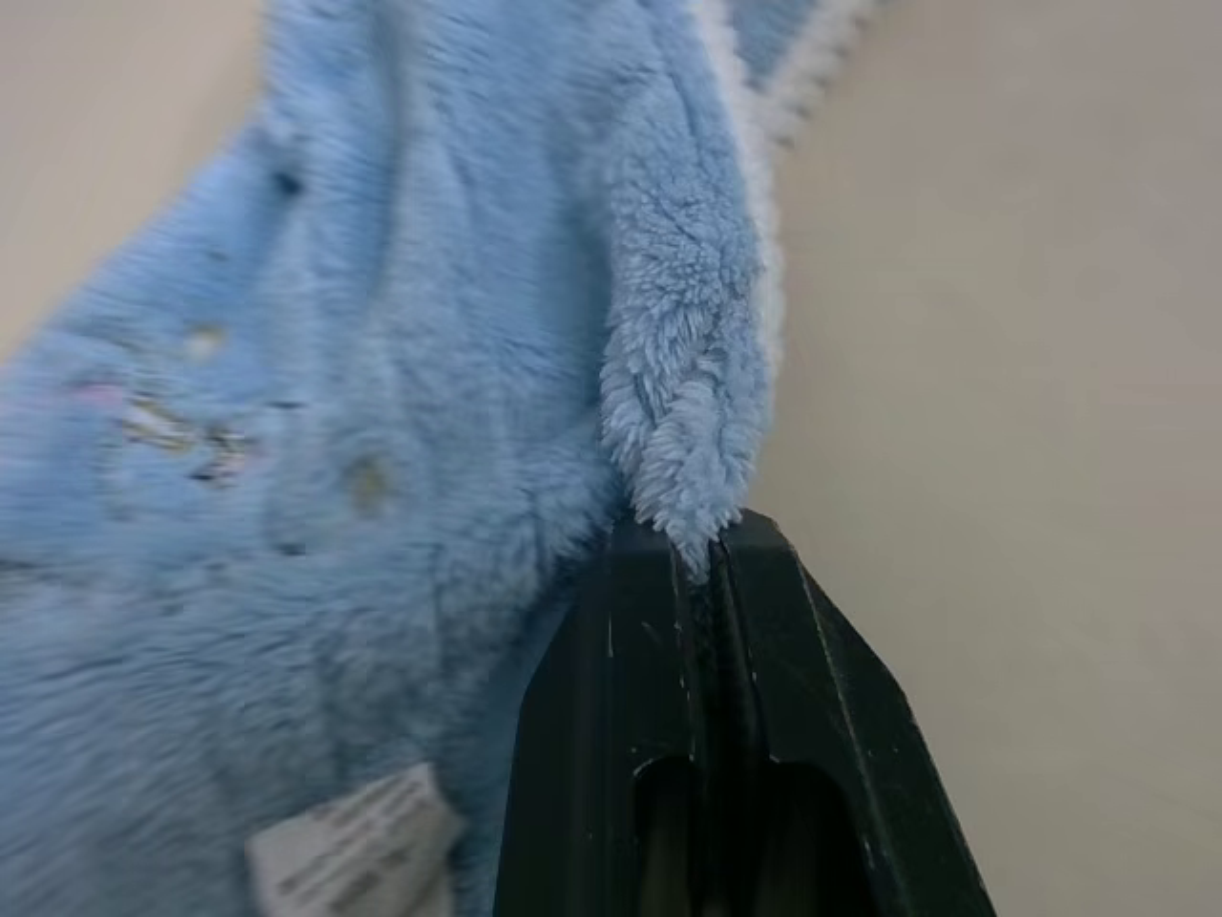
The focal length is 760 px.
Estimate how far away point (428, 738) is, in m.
0.081
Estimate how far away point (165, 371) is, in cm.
11.5
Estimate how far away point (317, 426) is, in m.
0.104
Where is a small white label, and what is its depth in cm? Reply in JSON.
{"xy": [342, 862], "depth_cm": 7.9}
